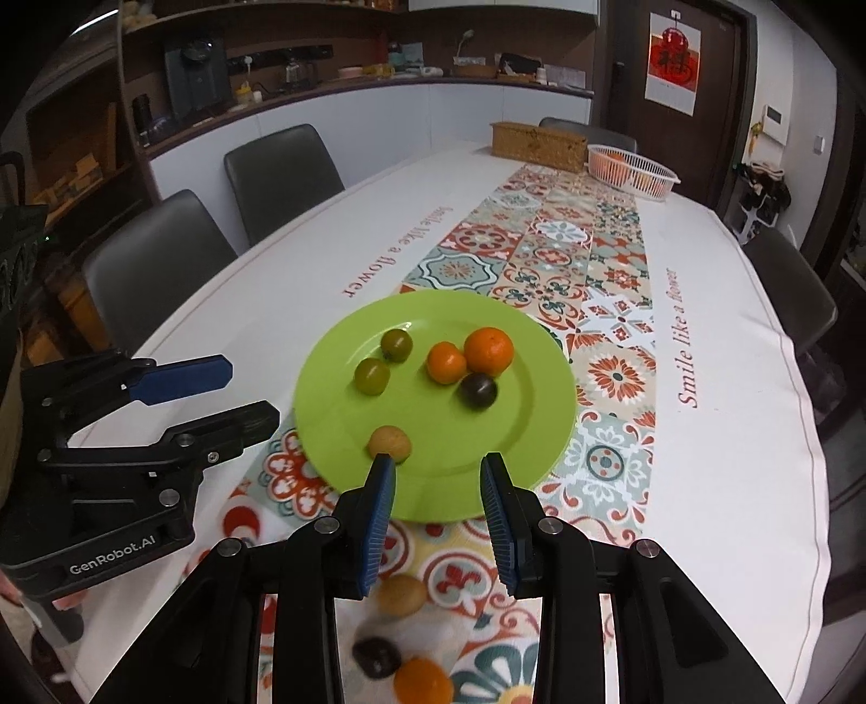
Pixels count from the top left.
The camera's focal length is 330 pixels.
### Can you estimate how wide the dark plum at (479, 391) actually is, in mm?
Around 28 mm.

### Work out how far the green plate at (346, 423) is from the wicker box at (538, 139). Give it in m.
Around 0.855 m.

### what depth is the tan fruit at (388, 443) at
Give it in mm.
Around 214 mm.

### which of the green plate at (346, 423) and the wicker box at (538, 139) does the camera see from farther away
The wicker box.

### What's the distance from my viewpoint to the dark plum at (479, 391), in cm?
Around 24.3 cm.

